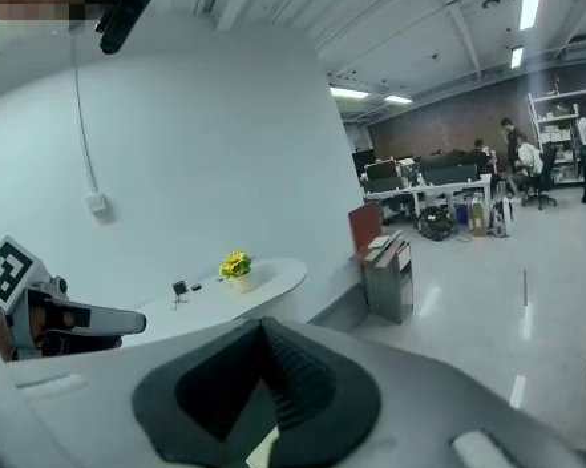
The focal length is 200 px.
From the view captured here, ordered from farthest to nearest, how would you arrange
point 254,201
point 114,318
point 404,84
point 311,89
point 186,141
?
point 404,84
point 311,89
point 254,201
point 186,141
point 114,318

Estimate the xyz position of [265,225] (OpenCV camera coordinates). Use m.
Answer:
(-0.181, -0.056, 1.293)

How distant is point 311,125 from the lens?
4.986ft

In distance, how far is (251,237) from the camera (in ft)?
4.062

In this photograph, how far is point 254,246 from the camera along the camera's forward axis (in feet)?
4.106

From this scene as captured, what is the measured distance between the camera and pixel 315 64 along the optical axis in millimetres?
1567

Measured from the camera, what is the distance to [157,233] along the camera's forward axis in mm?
903

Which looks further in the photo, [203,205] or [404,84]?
[404,84]

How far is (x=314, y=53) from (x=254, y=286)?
216.3cm

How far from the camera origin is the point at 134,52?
698 millimetres

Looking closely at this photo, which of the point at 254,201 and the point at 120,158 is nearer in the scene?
the point at 120,158

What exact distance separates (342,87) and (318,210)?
221.7 cm

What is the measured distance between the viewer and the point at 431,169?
9.513ft

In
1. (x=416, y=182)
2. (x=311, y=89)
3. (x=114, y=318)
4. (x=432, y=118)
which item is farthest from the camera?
(x=432, y=118)

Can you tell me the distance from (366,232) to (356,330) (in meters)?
0.918

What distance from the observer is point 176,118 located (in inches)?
35.94

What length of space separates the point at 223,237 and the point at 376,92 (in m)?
4.700

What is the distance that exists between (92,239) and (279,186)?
1.163 metres

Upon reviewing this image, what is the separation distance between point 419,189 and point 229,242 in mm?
3348

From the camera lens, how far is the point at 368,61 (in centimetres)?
258.9

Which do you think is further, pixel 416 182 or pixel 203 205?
pixel 416 182

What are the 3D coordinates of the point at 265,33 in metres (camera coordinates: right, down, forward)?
(-0.176, -1.688, 1.228)

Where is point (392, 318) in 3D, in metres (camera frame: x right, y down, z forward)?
(0.917, 0.767, 1.715)
